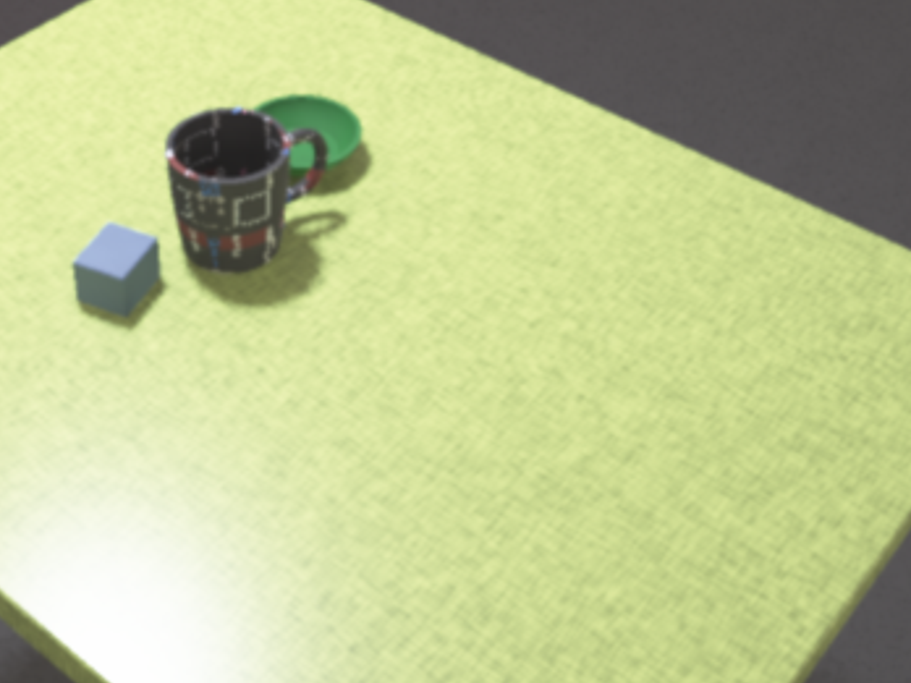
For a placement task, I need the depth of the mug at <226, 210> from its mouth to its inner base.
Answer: 81 millimetres.
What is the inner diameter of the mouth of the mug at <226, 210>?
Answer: 74 millimetres.
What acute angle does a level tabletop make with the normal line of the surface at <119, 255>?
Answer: 89 deg.
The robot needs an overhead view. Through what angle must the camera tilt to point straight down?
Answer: 45 deg.
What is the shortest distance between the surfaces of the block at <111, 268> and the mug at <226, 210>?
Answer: 20 millimetres.
